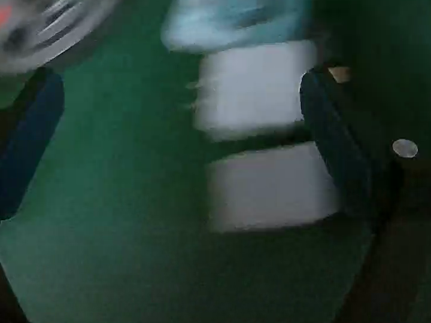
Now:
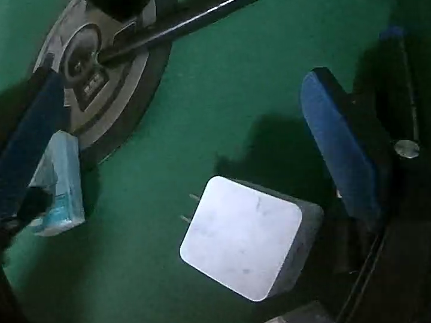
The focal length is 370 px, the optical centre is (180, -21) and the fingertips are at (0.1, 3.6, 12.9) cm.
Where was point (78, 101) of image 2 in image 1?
[41, 17]
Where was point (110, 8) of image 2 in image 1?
out of view
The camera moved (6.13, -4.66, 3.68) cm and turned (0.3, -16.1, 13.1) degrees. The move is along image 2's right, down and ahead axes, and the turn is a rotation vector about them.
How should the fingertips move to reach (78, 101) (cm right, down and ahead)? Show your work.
Same point in image 1: (41, 17)
Lens distortion: large, but it mostly cancels out here
With the camera's turn undone = (41, 17) rotated by (-0.3, 16.1, -13.1) degrees = (162, 34)
Shift in x = 162 − 78 = 84 px
Pixels from centre = 162 − 180 = -18 px
Depth = (focal length × move right − pixels from centre × move ahead) / shift = (370 × 6.13 − (-18) × 3.68) / 84 = (2268.1 − (-66.24)) / 84 = 2334.34 / 84 = 27.8 cm
Right of the camera ≈ -8.2 cm
Down from the camera ≈ 9.8 cm
Offset = (right, down, depth) − fingertips = (-8.2, 9.8, 27.8) − (0.1, 3.6, 12.9) = (-8.3, 6.2, 14.9) cm
Between the fingers? no
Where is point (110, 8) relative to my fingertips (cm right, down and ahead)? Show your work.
Same point in image 1: out of view, so can't triangulate
Depth ≈ 28.8 cm
Right of the camera = (x − centre x) × depth / focal length = (110 − 180) × 28.8 / 370 = -5.4 cm
Down from the camera = (y − centre y) × depth / focal length = (8 − (-21)) × 28.8 / 370 = 2.3 cm
Offset = (right, down, depth) − fingertips = (-5.4, 2.3, 28.8) − (0.1, 3.6, 12.9) = (-5.5, -1.3, 15.9) cm
Between the fingers? no
